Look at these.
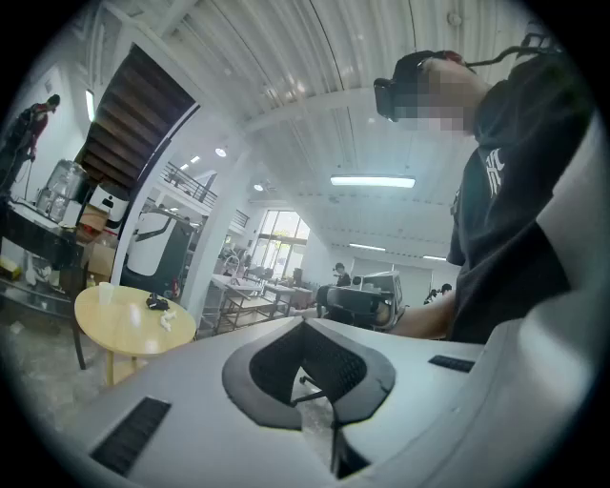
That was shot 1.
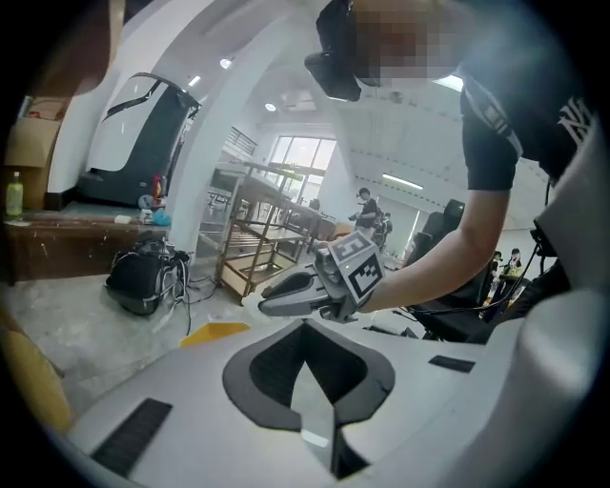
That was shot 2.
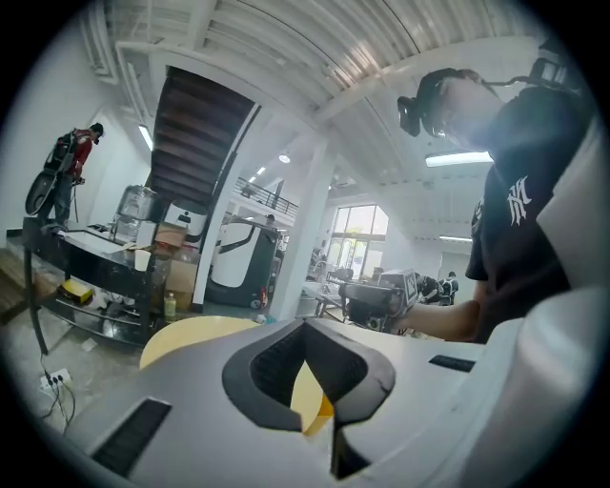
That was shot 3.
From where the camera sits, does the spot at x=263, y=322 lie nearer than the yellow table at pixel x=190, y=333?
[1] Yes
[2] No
2
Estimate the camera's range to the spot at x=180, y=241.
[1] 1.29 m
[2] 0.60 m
1
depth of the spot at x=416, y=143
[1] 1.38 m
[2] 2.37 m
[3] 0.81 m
1
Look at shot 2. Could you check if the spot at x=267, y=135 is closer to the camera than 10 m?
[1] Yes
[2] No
1
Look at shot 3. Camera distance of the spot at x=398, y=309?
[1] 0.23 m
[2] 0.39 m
1
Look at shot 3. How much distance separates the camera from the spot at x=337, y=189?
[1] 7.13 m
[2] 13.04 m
1
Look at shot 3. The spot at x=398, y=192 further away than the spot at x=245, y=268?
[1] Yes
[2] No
1
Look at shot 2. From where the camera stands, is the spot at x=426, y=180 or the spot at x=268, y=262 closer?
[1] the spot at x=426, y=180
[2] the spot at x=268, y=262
2
